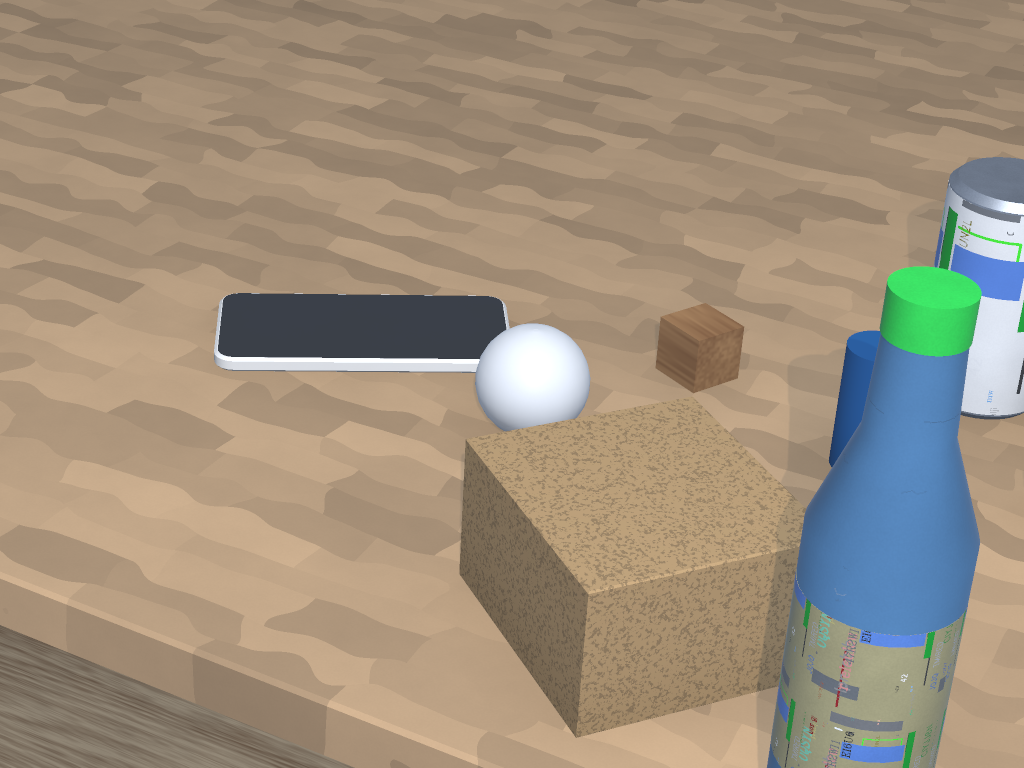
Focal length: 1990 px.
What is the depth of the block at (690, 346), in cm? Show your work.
Physical size ≈ 4.3 cm
Edges: (658, 343), (740, 352)
Size in the image = sqrt((740 - 658)^2 + (352 - 343)^2) = 82 px
Distance from the camera = focal length * physical size / size in the image = 1990 * 4.3 / 82 = 104.4 cm
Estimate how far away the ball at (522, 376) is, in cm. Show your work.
Physical size ≈ 5.5 cm
Edges: (475, 385), (587, 364)
Size in the image = sqrt((587 - 475)^2 + (385 - 364)^2) = 114 px
Distance from the camera = focal length * physical size / size in the image = 1990 * 5.5 / 114 = 96.0 cm
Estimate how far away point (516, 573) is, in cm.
82.0
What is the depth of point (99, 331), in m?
1.062
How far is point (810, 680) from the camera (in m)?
0.693
